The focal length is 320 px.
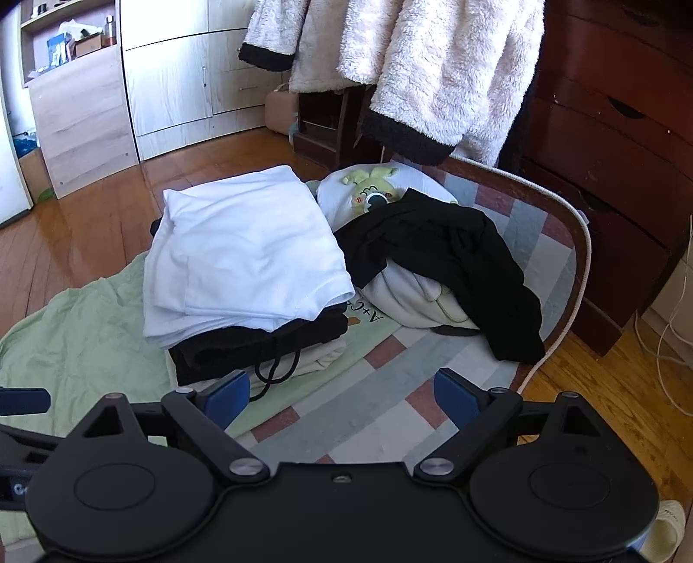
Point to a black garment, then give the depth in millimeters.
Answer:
(451, 250), 475 millimeters

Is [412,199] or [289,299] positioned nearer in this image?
[289,299]

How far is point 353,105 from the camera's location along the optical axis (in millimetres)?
703

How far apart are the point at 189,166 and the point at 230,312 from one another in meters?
1.079

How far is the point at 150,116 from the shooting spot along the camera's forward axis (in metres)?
1.091

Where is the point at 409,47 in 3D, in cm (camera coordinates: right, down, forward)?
(9.7, -35.0, 33.8)

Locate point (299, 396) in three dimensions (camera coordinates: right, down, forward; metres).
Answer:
(-0.058, 0.142, 0.447)

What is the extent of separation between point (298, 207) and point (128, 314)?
0.371 meters

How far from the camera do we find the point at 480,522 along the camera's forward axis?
1.60 inches

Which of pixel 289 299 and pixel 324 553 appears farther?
pixel 289 299

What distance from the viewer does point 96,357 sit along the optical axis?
42.9 centimetres

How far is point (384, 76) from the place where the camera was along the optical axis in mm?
379

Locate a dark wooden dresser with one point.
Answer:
[615, 142]

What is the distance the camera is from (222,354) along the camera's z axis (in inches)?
15.17

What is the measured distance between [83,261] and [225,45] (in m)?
1.140

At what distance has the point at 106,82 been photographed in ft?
2.770

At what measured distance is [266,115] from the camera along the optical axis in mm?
1372

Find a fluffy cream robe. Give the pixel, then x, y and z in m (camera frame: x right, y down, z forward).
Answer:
[415, 65], at (0.105, -0.324, 0.350)

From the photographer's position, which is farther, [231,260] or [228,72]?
[228,72]

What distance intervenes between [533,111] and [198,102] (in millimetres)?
1394
